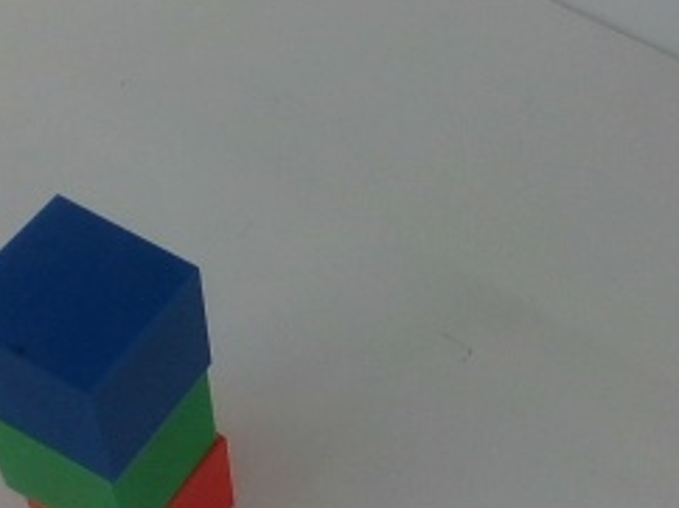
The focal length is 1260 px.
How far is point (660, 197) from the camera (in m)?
0.580
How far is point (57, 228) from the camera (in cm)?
36.5
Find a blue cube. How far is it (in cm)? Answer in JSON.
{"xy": [79, 312], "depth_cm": 35.0}
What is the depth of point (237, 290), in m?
0.536
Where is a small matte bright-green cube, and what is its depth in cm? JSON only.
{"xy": [110, 506], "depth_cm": 38.9}
